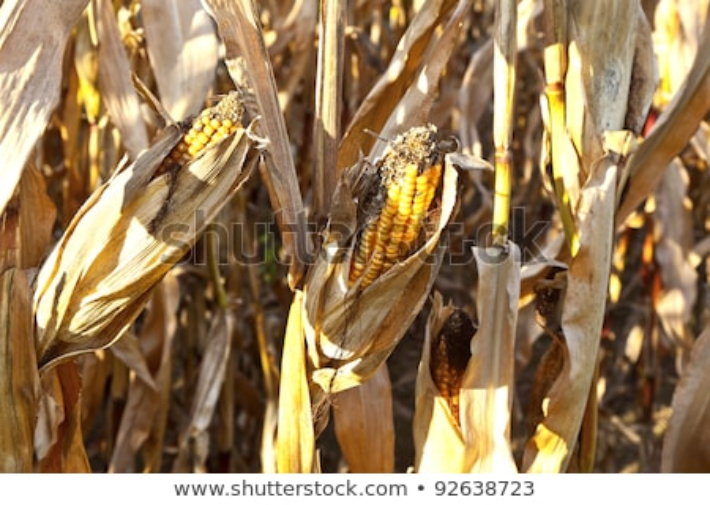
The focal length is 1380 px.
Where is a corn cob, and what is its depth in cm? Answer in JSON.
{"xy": [398, 204], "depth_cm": 95.4}
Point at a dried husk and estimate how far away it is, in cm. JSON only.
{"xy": [130, 242], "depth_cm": 100.3}
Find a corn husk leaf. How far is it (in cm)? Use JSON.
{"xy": [579, 329], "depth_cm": 106.6}
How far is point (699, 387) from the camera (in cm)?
116.7
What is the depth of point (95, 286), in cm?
101.2
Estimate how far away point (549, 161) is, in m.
1.098
